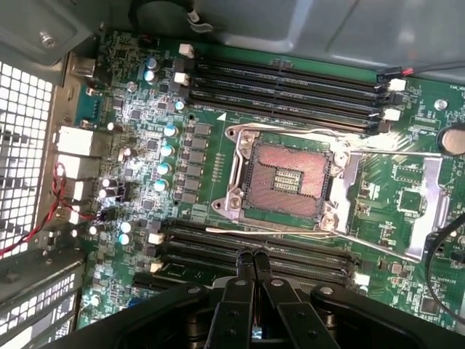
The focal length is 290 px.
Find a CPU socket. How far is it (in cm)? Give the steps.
Position in the image: (282, 182)
Endpoints: (277, 229), (293, 129)
Apparent span = sqrt((293 - 277)^2 + (229 - 129)^2) = 101 px
Real span ≈ 7.5 cm
Distance from the camera = focal length * real span / apparent span = 290 * 7.5 / 101 = 21.5 cm
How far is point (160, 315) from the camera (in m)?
0.085
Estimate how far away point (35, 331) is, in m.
0.181
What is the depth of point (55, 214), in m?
0.205
